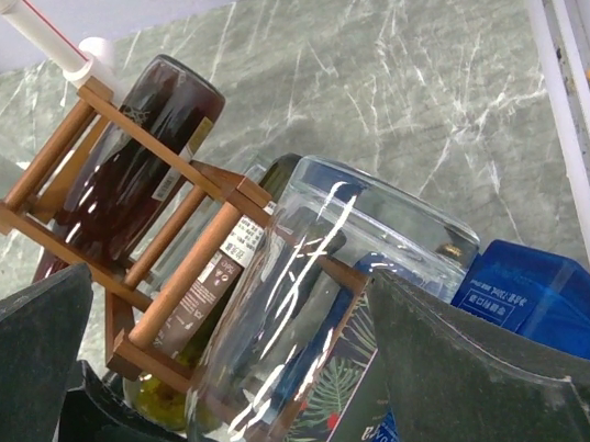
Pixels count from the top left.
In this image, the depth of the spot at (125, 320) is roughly 314 mm.
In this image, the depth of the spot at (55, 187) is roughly 396 mm.
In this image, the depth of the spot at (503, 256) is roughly 294 mm.
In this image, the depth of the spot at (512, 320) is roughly 265 mm.
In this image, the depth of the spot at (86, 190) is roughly 380 mm.
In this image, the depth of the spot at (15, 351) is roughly 95 mm.
